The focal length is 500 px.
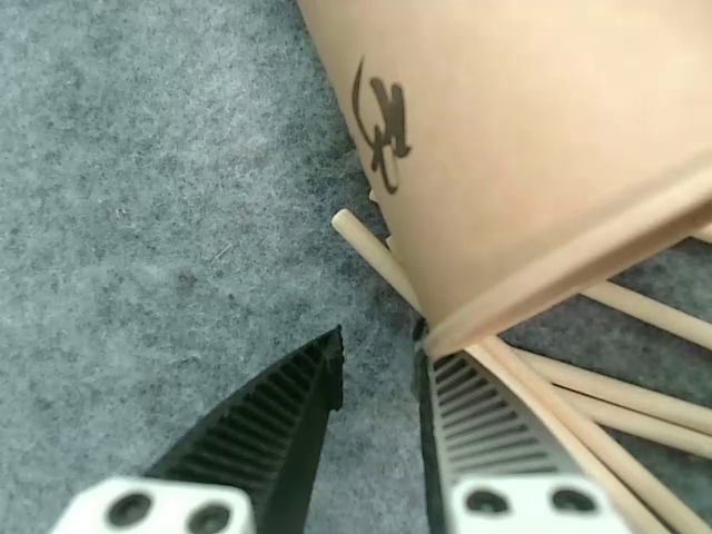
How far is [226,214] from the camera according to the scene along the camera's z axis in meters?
0.143

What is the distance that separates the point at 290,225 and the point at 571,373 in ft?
0.267

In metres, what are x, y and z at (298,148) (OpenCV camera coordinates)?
(-0.016, -0.033, 0.141)

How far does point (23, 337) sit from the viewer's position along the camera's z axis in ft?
0.496

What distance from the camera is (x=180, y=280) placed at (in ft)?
0.472

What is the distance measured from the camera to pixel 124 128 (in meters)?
0.150

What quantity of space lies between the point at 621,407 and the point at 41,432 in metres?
0.158

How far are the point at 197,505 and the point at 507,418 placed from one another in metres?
0.054

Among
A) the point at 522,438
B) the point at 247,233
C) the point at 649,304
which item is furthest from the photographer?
the point at 247,233

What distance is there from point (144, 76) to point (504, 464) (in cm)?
14.2

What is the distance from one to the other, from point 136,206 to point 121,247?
13 mm

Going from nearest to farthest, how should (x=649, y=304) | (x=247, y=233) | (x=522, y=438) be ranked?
(x=522, y=438)
(x=649, y=304)
(x=247, y=233)

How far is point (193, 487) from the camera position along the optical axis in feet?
0.232

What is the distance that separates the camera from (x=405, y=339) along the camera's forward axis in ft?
0.435

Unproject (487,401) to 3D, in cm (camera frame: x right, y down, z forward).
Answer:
(2.5, 2.6, 9.7)

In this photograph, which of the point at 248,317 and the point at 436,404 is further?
the point at 248,317

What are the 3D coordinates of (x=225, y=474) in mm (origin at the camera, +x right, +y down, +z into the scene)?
(-21, 34, 82)

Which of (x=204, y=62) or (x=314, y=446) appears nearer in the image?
(x=314, y=446)

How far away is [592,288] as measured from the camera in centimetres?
12.3

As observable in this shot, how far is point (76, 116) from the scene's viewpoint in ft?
0.504

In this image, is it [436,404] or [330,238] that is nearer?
[436,404]

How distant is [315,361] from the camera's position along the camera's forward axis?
0.384 ft

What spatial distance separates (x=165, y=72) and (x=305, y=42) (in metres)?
0.043
